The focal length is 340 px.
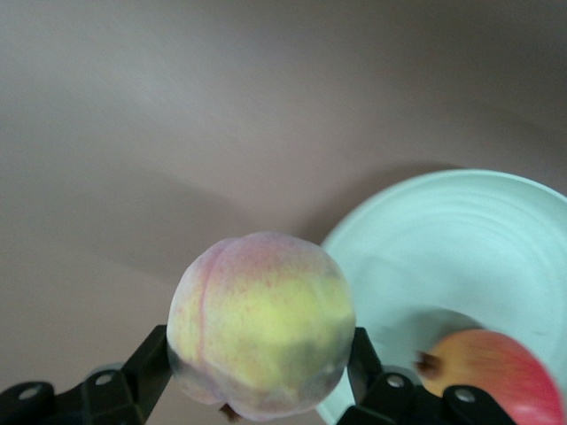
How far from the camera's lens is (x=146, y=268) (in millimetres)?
268

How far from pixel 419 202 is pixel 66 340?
29.9 cm

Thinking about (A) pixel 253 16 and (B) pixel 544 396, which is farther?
(A) pixel 253 16

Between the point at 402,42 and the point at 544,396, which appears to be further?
the point at 402,42

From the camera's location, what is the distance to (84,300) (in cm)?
27.4

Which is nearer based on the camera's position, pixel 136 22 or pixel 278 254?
pixel 278 254

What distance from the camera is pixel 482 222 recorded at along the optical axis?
249 millimetres

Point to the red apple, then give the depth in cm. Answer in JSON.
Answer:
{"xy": [496, 372], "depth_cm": 21.4}

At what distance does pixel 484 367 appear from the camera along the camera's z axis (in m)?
0.218

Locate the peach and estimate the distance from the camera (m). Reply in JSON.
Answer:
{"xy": [261, 322], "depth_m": 0.125}

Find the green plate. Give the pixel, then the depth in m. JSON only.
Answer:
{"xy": [461, 257], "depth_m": 0.253}

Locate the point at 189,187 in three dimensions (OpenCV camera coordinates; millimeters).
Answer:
(-73, -20, 258)

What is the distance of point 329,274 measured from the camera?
14.2 cm

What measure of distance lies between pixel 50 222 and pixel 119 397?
219 mm

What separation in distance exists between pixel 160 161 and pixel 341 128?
13.6 cm

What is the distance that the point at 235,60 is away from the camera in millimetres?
247

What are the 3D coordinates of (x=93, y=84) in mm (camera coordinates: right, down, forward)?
(-142, -96, 252)

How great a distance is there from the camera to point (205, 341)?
0.415 feet

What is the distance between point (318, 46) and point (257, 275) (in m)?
0.184

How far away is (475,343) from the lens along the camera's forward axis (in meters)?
0.231
